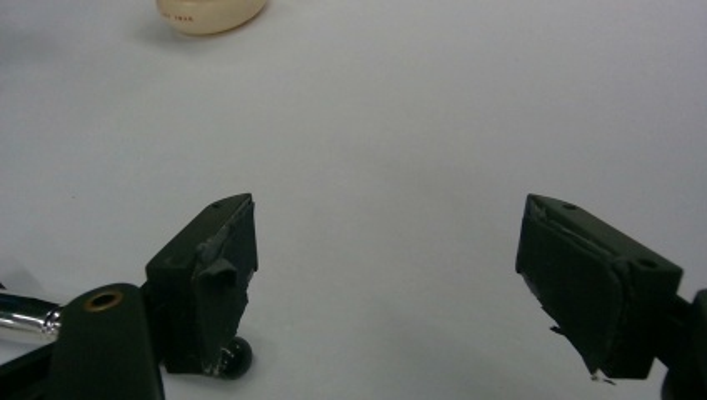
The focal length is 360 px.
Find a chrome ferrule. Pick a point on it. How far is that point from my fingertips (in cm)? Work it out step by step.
Where the fingertips would meet: at (381, 220), depth ≈ 11.2 cm
Chrome ferrule: at (25, 319), depth ≈ 15.6 cm
Ahead = object depth − fingertip depth = 15.6 − 11.2 = 4.4 cm
Right of the fingertips ≈ -15.1 cm
Down from the fingertips ≈ 4.5 cm
Straight-line distance = √(ahead² + right² + down²) = √(4.4² + (-15.1)² + 4.5²) = 16.4 cm
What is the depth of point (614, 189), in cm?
18.4
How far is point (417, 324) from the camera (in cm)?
15.5
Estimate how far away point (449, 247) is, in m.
0.17
